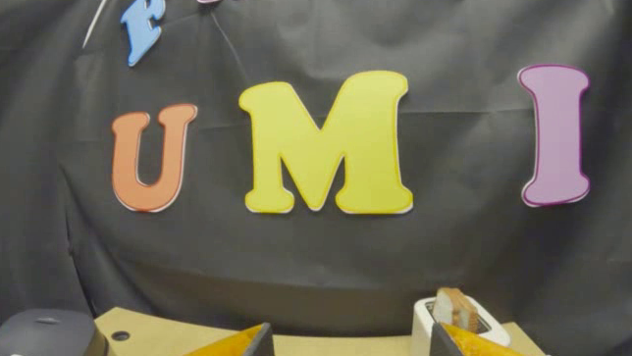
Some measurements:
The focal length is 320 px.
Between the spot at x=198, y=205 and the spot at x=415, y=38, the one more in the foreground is the spot at x=415, y=38.
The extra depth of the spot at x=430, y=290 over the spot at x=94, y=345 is 9.4 in.
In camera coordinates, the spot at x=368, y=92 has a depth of 23.7 in.
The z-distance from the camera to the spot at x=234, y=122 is 27.7 in.
